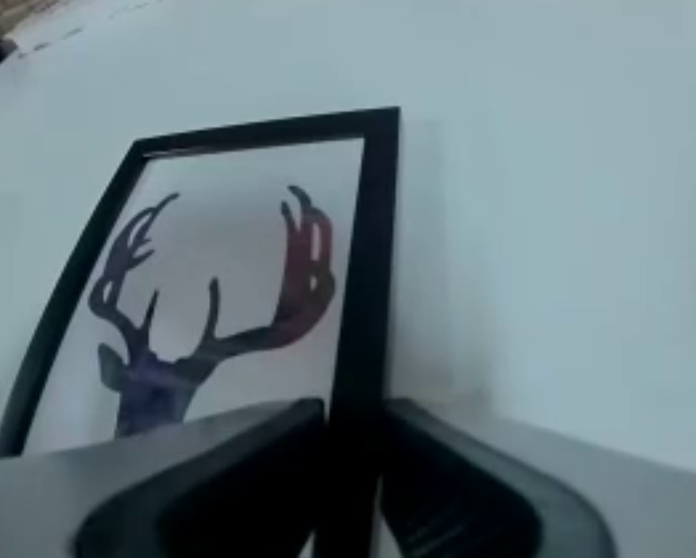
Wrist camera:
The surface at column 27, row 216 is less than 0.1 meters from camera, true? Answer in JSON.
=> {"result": false}
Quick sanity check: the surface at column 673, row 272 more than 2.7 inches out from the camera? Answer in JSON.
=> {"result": true}
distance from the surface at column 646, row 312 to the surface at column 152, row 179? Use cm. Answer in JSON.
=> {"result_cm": 23.2}
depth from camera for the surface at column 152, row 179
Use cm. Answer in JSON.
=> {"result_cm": 19.3}
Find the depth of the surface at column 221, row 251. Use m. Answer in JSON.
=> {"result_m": 0.162}
